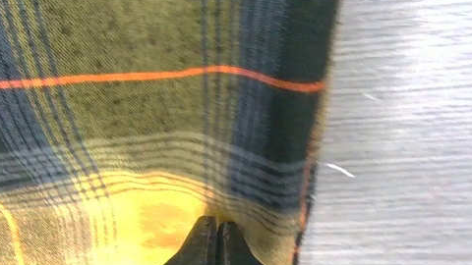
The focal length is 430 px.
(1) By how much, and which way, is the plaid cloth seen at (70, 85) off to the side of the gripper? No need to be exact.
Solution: My estimate is 4cm left.
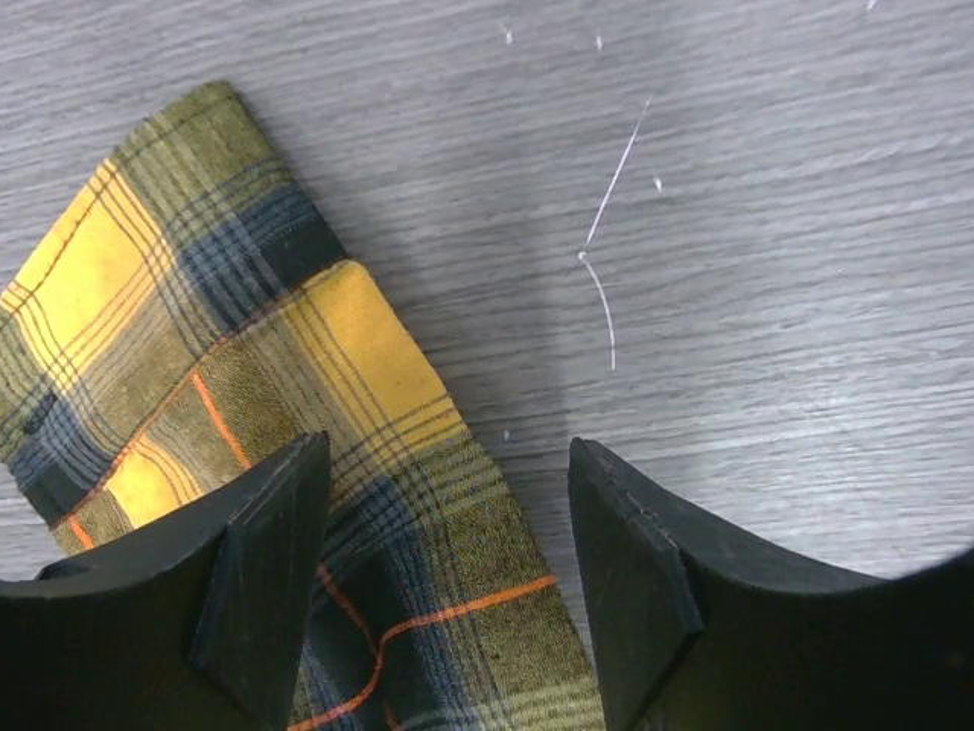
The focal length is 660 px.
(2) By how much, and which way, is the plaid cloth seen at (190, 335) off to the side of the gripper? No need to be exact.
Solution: My estimate is 6cm left.
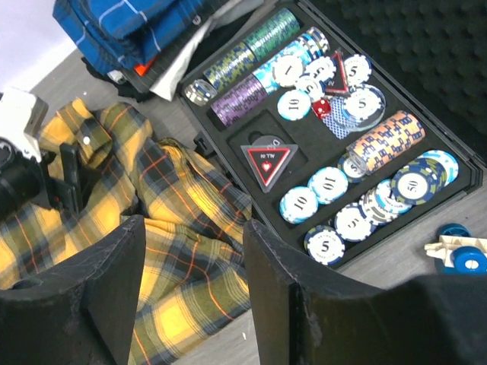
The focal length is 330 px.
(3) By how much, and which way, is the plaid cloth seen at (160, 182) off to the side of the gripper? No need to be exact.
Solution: My estimate is 5cm left.
